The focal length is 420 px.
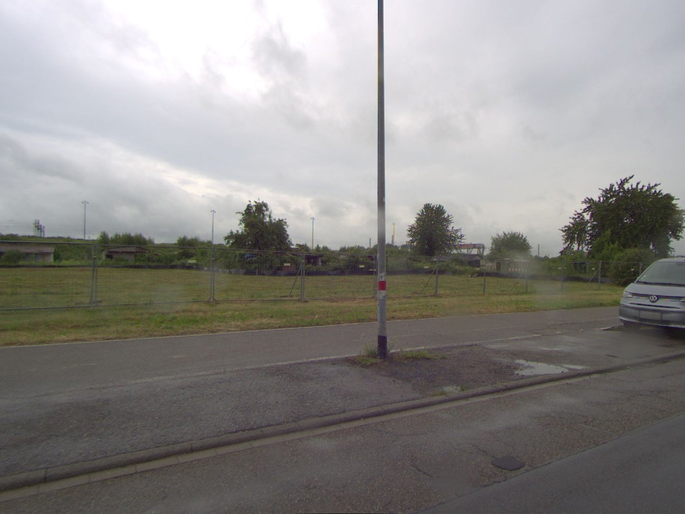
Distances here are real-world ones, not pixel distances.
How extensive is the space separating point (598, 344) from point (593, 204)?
51662 millimetres

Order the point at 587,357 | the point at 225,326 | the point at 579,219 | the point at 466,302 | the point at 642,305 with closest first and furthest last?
the point at 587,357, the point at 225,326, the point at 642,305, the point at 466,302, the point at 579,219

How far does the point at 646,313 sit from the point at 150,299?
14.5 m

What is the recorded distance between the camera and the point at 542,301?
15174 mm

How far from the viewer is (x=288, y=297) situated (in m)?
16.3

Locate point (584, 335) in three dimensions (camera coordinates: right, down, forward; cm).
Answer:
(544, 169, 941)

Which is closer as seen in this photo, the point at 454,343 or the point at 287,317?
the point at 454,343

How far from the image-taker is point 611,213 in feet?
167

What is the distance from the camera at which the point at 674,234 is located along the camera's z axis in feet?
174

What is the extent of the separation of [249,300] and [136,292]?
4815mm

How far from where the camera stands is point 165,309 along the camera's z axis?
474 inches

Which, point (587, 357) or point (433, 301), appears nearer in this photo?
point (587, 357)

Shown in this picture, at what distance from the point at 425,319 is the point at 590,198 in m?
54.0

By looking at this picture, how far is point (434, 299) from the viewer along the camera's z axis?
53.2ft

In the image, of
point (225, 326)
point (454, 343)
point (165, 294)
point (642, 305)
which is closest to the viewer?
point (454, 343)

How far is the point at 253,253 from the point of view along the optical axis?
45.9 meters

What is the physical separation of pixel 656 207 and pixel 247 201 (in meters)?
47.9

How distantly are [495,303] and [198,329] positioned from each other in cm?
1019

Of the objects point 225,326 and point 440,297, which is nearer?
point 225,326

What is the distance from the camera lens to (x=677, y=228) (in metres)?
51.1

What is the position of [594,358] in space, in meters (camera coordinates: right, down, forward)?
(4.32, 1.67, 7.17)

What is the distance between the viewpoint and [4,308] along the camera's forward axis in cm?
1205

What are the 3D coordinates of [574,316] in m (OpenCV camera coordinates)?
(6.83, 1.69, 12.30)
